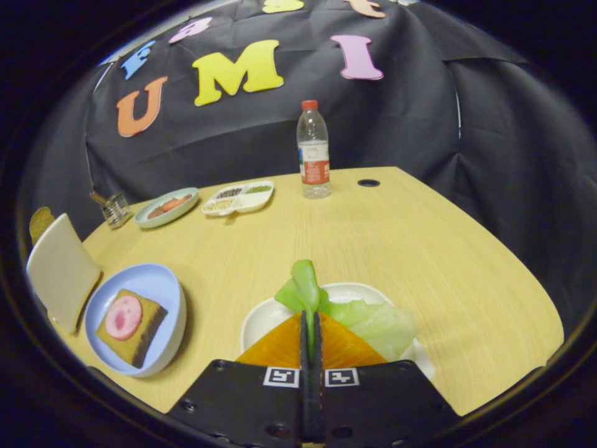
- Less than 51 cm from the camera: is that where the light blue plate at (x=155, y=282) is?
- Yes
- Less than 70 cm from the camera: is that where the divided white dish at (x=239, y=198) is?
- Yes
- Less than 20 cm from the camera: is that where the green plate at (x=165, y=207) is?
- No
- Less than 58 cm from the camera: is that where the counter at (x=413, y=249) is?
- Yes
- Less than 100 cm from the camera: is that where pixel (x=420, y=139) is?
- Yes
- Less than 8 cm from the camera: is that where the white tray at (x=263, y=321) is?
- No
